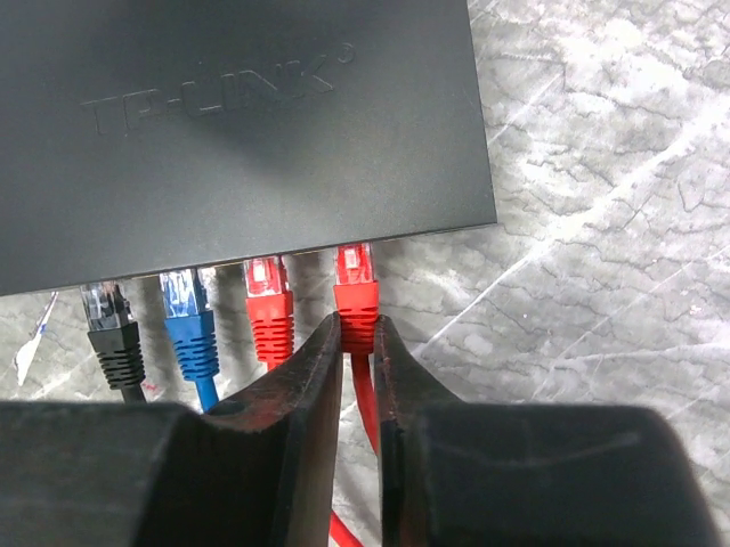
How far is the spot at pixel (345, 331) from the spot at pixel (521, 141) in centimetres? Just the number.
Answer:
8.7
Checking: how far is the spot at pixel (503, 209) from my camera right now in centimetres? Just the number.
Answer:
15.5
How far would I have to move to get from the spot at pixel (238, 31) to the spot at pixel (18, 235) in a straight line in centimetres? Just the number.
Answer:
9.9
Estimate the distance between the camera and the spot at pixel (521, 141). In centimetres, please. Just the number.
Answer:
15.2
